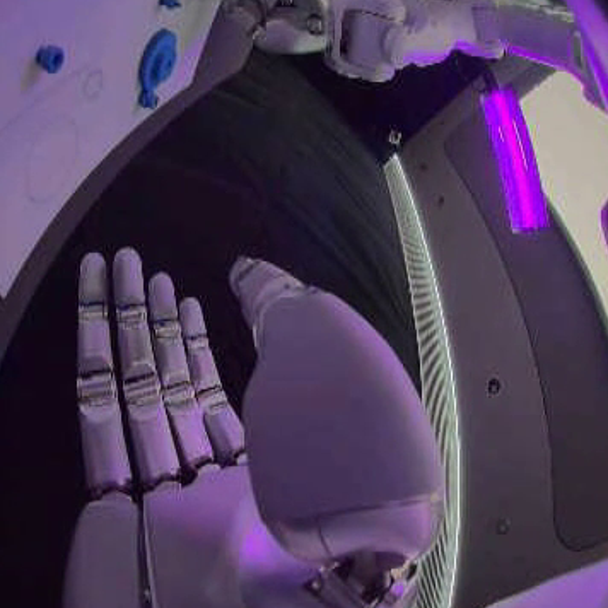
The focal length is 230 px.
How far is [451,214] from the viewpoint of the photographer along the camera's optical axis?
79.45 inches

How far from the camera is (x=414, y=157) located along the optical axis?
104.42 inches

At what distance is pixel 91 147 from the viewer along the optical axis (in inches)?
5.83

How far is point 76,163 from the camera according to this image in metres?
0.133

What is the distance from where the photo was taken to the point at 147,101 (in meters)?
0.197

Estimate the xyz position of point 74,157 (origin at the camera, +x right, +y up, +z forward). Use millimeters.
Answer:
(-204, 118, 127)

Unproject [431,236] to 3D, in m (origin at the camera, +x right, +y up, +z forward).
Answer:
(1.309, 0.559, 2.176)

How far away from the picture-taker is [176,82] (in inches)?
10.29

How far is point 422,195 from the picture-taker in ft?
7.886

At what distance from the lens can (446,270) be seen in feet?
6.317

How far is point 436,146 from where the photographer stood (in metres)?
2.368
